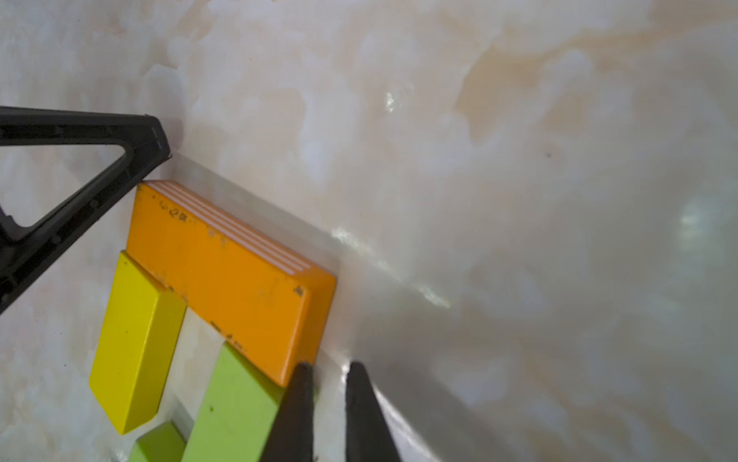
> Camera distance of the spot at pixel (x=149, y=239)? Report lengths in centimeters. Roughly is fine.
13 cm
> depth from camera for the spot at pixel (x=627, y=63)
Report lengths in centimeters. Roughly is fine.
8 cm
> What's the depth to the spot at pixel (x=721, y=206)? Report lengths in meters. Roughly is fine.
0.07 m
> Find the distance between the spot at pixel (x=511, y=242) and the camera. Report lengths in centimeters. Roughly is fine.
9 cm
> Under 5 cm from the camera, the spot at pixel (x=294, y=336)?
no
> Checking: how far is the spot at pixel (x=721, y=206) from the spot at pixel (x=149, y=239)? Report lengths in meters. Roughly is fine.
0.16 m
